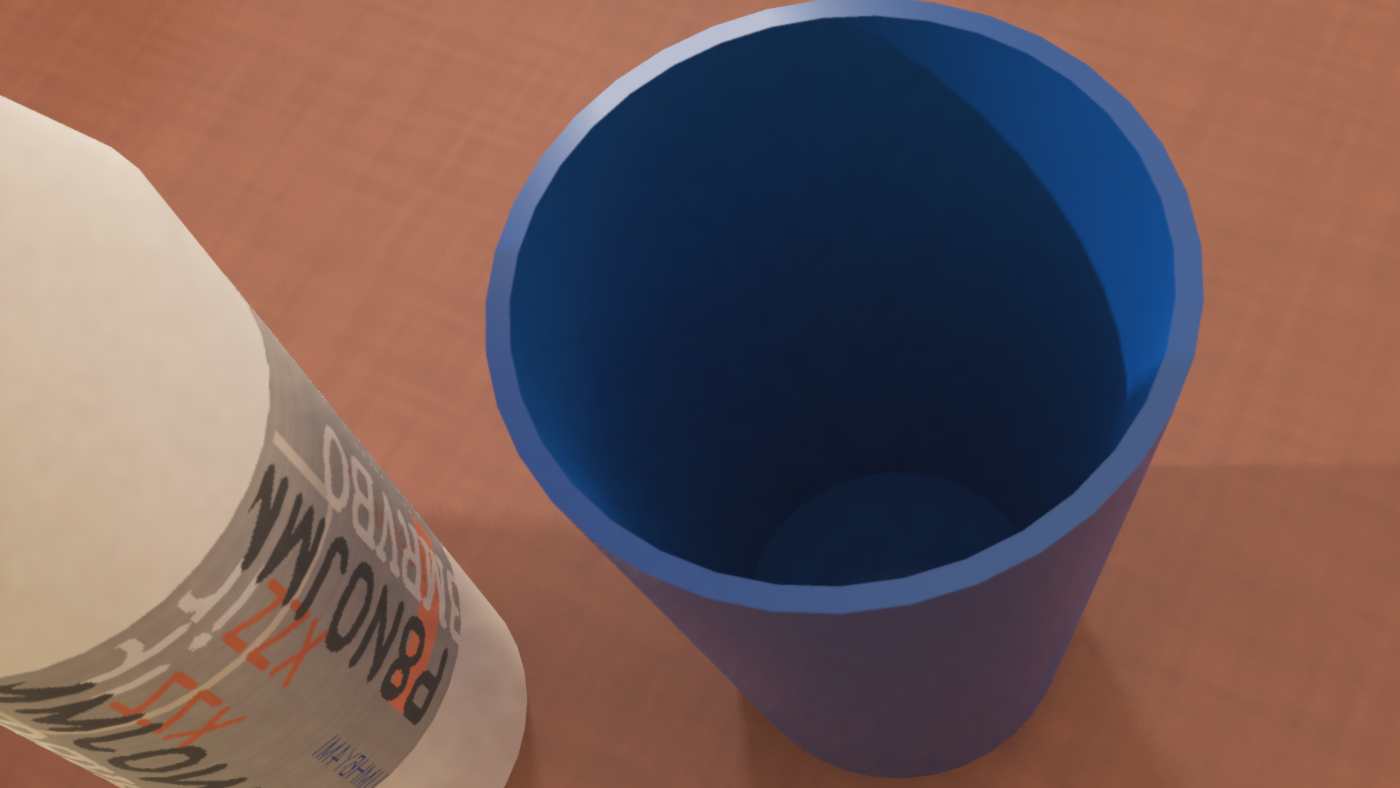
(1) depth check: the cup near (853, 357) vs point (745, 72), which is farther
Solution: The cup near (853, 357).
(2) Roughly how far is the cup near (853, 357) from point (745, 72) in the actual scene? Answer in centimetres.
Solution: 6.8 centimetres.
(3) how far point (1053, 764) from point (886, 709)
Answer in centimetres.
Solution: 6.6 centimetres.
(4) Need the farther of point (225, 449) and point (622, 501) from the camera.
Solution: Point (622, 501).
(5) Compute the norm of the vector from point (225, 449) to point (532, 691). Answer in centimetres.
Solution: 12.3 centimetres.
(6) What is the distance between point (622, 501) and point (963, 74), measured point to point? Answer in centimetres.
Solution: 7.2 centimetres.
